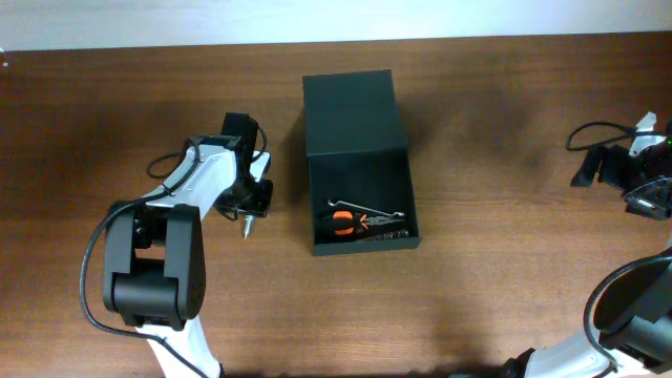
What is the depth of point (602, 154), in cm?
73.5
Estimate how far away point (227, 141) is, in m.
0.695
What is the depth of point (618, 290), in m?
0.500
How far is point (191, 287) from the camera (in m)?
0.508
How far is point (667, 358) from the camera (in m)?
0.472
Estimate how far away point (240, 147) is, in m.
0.708
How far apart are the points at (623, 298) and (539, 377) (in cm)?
21.9
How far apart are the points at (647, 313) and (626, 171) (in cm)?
30.1
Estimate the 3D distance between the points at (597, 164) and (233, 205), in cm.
59.6
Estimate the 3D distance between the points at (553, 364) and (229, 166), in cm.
50.5
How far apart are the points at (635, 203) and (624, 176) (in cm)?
4.7
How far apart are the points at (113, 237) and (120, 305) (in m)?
0.072
